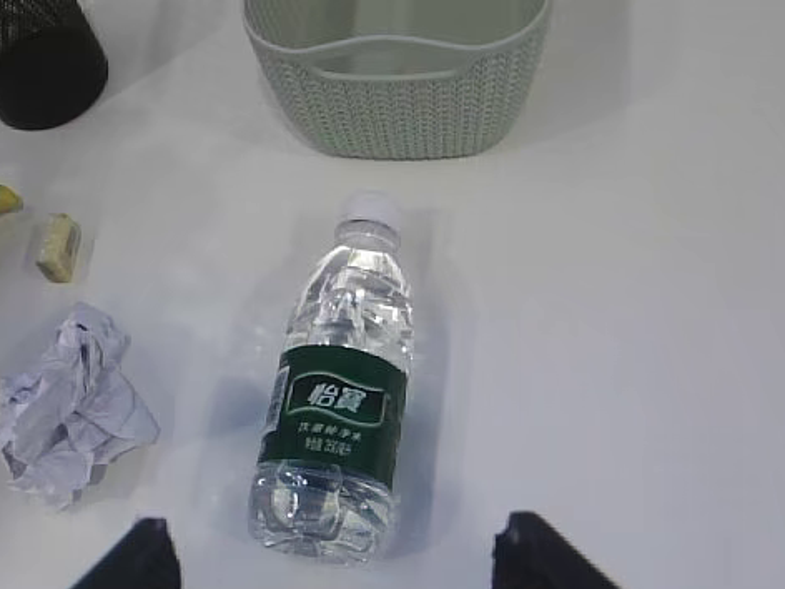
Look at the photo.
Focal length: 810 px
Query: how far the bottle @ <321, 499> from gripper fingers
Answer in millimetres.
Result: 210mm away.
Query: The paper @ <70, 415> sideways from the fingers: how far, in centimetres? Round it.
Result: 11cm to the left to line up with the paper @ <70, 415>.
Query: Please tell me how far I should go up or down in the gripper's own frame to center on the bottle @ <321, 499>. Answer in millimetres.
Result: For the arm to point straight at the bottle @ <321, 499>, its up/down shift in the tool frame is 111mm down.
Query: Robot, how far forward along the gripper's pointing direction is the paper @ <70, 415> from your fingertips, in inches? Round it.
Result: 9in more.
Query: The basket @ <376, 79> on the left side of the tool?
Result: No.
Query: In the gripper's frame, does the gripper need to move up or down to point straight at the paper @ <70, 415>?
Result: In the gripper frame, the vertical direction toward the paper @ <70, 415> is down.
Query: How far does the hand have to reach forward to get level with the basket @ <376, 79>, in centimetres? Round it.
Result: Estimated 31cm.
